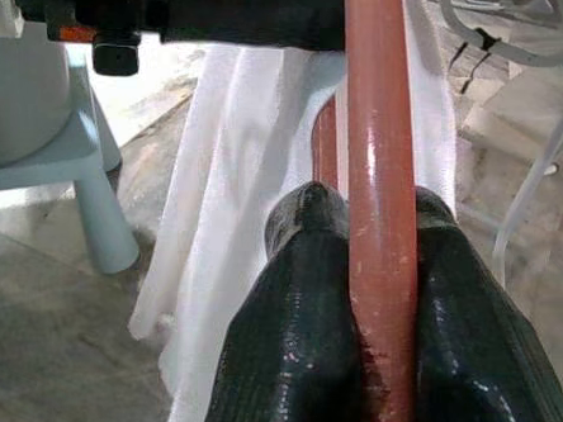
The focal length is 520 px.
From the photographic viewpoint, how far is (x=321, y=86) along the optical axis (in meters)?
0.149

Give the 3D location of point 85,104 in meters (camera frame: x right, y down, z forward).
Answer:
(-0.320, -0.176, 0.866)

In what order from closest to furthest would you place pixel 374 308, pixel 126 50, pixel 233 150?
pixel 374 308 < pixel 126 50 < pixel 233 150

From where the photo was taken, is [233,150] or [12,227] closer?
[233,150]

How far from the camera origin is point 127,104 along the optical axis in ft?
4.091

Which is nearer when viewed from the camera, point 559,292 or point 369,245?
point 369,245

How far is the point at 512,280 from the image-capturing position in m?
1.055

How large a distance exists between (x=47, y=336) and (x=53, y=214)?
0.819 feet

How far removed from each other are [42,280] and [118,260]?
0.459 ft

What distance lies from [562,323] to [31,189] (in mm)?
1100

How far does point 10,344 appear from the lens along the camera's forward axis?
35.62 inches

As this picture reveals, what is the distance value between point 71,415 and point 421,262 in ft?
2.970

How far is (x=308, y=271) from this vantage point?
64mm

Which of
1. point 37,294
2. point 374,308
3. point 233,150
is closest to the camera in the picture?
point 374,308

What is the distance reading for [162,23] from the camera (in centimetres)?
13.5

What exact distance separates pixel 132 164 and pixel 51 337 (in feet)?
1.303

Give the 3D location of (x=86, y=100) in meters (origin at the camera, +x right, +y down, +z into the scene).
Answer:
(-0.320, -0.183, 0.871)

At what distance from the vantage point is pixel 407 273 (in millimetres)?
63

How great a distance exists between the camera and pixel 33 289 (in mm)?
958

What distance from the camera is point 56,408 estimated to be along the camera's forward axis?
33.53 inches

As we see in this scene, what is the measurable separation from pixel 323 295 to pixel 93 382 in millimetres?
910

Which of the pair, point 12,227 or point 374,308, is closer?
point 374,308

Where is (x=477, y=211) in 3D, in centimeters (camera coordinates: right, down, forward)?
(43.9, 0.0, 113.1)
